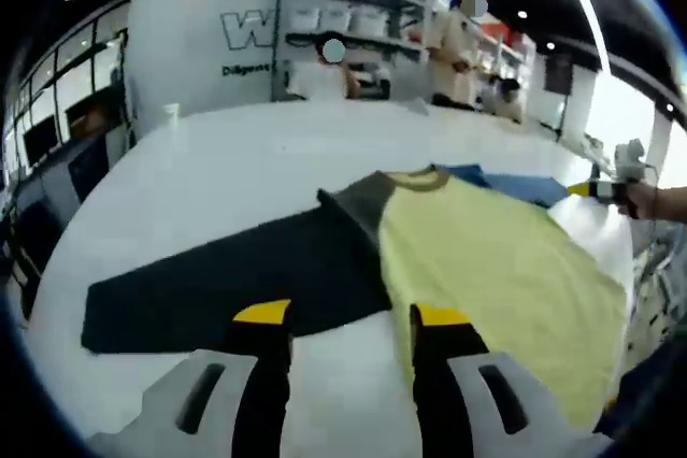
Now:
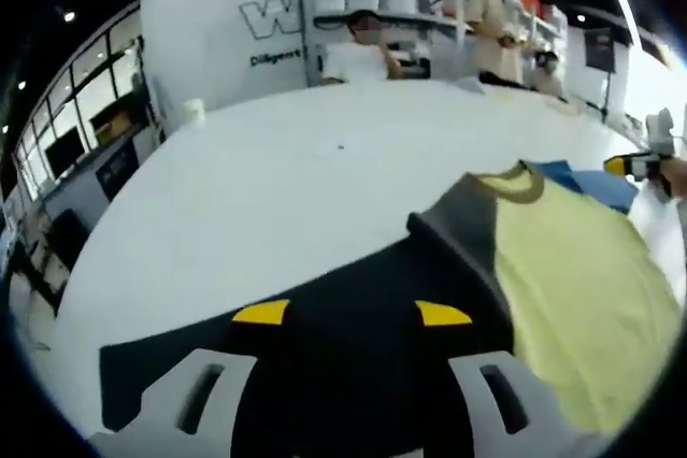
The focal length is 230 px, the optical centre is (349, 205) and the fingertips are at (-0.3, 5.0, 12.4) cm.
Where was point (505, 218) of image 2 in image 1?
[399, 200]
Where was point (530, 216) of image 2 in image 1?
[425, 200]
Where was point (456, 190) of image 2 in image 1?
[364, 181]
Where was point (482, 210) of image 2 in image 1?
[381, 193]
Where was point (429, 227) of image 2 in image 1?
[334, 200]
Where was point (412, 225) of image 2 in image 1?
[321, 197]
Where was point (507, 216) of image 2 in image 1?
[402, 198]
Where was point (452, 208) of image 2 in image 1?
[356, 191]
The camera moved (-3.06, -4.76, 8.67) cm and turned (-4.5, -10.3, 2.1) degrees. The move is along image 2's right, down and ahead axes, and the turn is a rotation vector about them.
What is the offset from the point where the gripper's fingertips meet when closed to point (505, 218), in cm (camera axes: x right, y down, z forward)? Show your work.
In image 1: (399, 200)
Lens distortion: too large to triangulate
Depth by eye ≈ 19.8 cm
Right of the camera ≈ 16.2 cm
Down from the camera ≈ 1.4 cm
From the fingertips = (right, down, depth) − fingertips = (16.2, 1.4, 19.8) − (-0.3, 5.0, 12.4) = (16.5, -3.6, 7.4) cm
Between the fingers? no
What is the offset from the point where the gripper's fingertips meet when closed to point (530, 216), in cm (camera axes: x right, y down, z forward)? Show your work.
In image 1: (425, 200)
Lens distortion: too large to triangulate
Depth by eye ≈ 19.9 cm
Right of the camera ≈ 20.4 cm
Down from the camera ≈ 1.3 cm
From the fingertips = (right, down, depth) − fingertips = (20.4, 1.3, 19.9) − (-0.3, 5.0, 12.4) = (20.7, -3.7, 7.5) cm
Between the fingers? no
